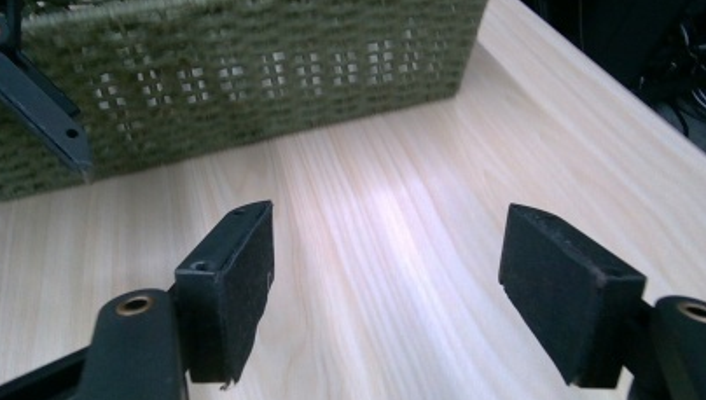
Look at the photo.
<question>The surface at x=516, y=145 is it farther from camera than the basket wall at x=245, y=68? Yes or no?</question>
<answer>yes</answer>
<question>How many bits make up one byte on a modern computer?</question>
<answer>Eight bits</answer>
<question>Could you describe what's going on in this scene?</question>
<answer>Two black gripper jaws are spread apart above a pale wood-grain surface. Behind them is a green woven container with small openings in its side, and another dark pointed part pokes in at the upper left. The top right corner is dark, with what look like cables.</answer>
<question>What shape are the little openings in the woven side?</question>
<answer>They are small and roughly square, arranged in clusters.</answer>
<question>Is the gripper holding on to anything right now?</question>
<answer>No, nothing</answer>
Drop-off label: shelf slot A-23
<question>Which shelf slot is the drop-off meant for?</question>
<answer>Slot A-23</answer>
